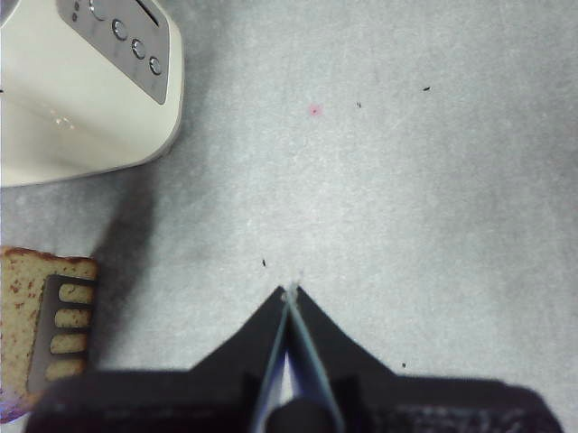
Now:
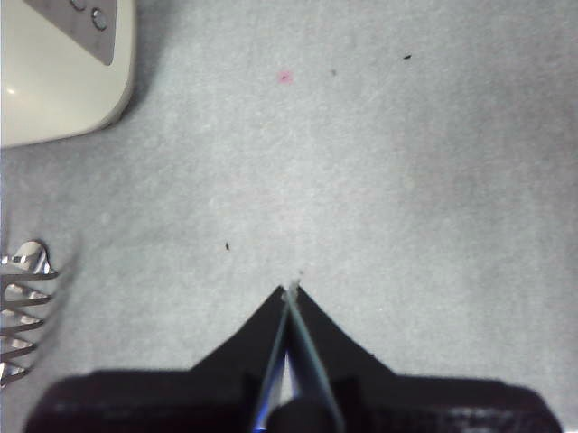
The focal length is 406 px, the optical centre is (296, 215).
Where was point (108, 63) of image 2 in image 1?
[162, 103]
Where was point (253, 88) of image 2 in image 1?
[287, 121]
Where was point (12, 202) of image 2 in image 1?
[71, 228]
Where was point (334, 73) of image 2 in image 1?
[360, 105]
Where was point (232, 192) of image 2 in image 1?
[268, 213]
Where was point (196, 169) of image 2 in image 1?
[236, 193]
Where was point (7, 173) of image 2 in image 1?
[68, 202]
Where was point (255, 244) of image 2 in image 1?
[289, 261]
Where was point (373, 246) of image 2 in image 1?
[401, 260]
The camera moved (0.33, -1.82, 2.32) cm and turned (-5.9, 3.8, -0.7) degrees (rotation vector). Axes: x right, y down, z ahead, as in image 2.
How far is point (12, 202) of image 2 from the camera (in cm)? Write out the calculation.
In image 1: (71, 228)
Lens distortion: small
With the camera's turn undone = (71, 228) rotated by (5.9, -3.8, 0.7) degrees = (34, 183)
Disparity in x = 34 - 12 = 22 px
Pixels from centre = 34 - 296 = -262 px
Depth = (focal length · move right - pixels from centre · move ahead) / disparity = (406 · 0.33 - (-262) · 2.32) / 22 = (133.98 - (-607.84)) / 22 = 741.82 / 22 = 33.7 cm
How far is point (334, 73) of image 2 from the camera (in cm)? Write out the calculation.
In image 1: (360, 105)
Lens distortion: small
With the camera's turn undone = (360, 105) rotated by (5.9, -3.8, 0.7) degrees = (336, 60)
Disparity in y = 60 - 73 = -13 px
Pixels from centre = 60 - 215 = -155 px
Depth = (focal length · move down - pixels from centre · move ahead) / disparity = (406 · (-1.82) - (-155) · 2.32) / (-13) = (-738.92 - (-359.6)) / (-13) = -379.32 / (-13) = 29.2 cm
